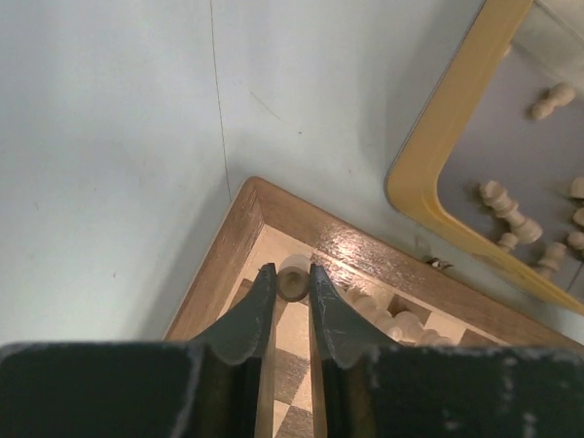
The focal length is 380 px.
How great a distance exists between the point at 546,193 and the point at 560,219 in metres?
0.03

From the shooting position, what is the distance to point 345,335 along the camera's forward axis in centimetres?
7.9

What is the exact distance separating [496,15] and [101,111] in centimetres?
24.1

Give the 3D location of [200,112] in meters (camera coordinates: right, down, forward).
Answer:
(-0.055, -0.063, 0.226)

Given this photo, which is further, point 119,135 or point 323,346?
point 119,135

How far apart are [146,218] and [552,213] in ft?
0.95

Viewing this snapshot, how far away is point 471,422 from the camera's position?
0.097ft

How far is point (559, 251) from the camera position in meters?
0.27

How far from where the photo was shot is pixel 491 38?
219 millimetres

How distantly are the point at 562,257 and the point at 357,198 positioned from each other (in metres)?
0.16

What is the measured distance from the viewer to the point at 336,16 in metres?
0.24

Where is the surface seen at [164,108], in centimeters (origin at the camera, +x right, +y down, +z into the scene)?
(-7.4, -6.4, 22.2)

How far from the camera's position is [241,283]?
0.22 meters

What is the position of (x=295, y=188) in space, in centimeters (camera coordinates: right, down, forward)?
(0.2, -2.0, 24.3)

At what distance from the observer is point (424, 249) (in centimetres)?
26.7

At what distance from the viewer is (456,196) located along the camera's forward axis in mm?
265

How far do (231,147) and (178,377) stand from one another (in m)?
0.20

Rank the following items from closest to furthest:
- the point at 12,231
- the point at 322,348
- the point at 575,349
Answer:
the point at 322,348 < the point at 12,231 < the point at 575,349

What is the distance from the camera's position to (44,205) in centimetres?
21.3

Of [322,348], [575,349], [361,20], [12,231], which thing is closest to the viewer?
[322,348]

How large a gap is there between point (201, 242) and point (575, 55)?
299mm

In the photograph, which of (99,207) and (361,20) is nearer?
(99,207)

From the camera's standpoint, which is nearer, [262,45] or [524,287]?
[262,45]
